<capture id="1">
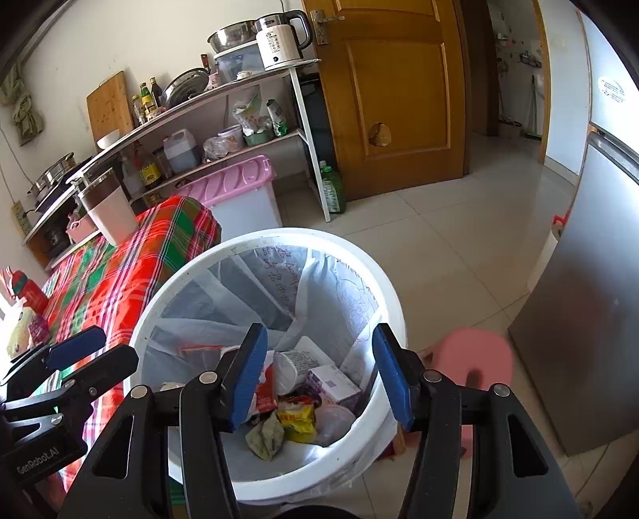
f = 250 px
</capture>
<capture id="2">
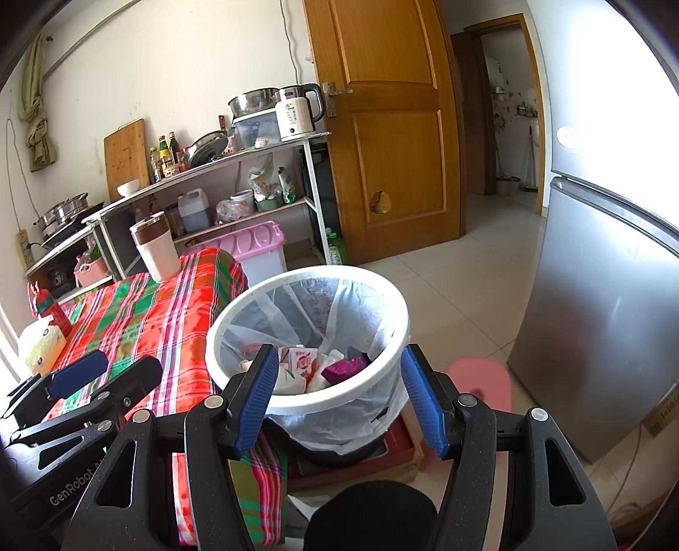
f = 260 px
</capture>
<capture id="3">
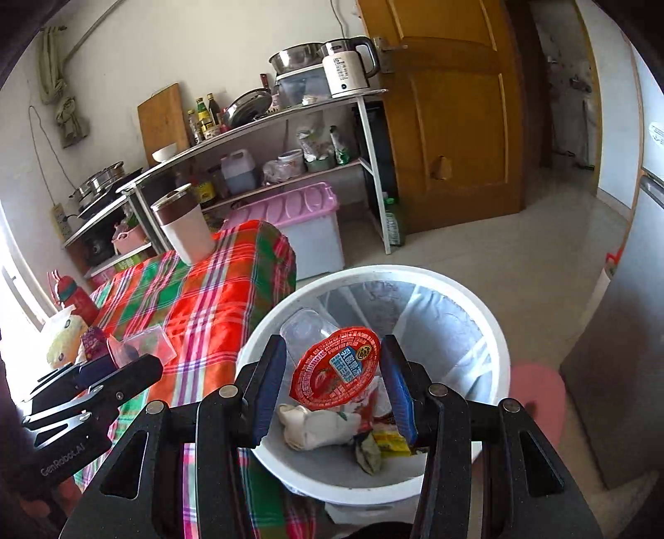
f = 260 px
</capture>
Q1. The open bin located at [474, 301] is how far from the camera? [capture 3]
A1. 21 cm

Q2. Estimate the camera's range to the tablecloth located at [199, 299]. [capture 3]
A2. 33 cm

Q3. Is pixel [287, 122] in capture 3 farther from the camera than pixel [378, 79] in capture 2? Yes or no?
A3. yes

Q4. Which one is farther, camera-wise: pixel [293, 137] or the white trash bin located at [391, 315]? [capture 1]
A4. pixel [293, 137]

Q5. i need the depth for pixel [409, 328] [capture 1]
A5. 68 cm

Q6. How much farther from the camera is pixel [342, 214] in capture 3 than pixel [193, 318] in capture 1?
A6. 119 cm

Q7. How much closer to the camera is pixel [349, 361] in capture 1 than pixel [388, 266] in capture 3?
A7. 5 cm

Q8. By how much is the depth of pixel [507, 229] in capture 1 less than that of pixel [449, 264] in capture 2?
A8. 43 cm

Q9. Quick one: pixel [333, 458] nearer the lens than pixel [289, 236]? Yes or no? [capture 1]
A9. yes

